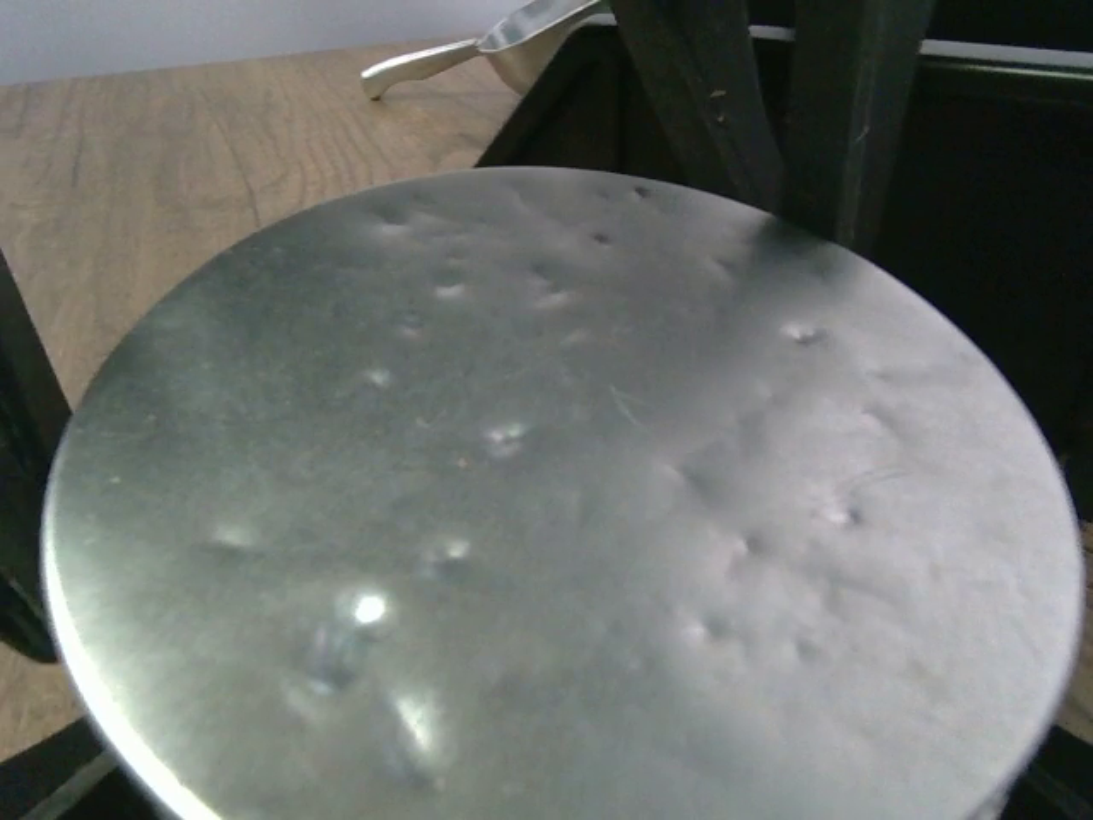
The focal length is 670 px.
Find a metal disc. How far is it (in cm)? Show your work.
Location: (530, 494)
Edge pixels: (50, 494), (1064, 494)
Size in pixels = 1064 - 50 = 1014 px
True size ≈ 7.7 cm
Distance from the camera = focal length × true size / size in pixels = 670 × 7.7 / 1014 = 5.1 cm
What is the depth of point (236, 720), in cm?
3.9
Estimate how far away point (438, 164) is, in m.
0.281
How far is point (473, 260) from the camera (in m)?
0.074
